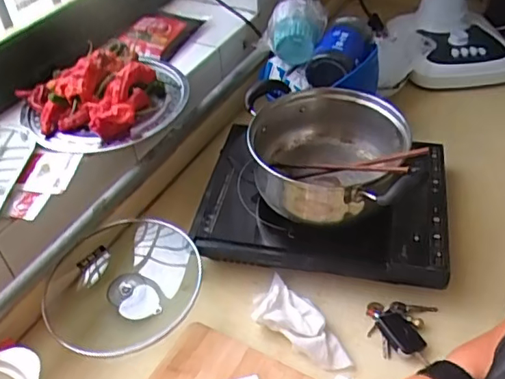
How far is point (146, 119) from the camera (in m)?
0.772
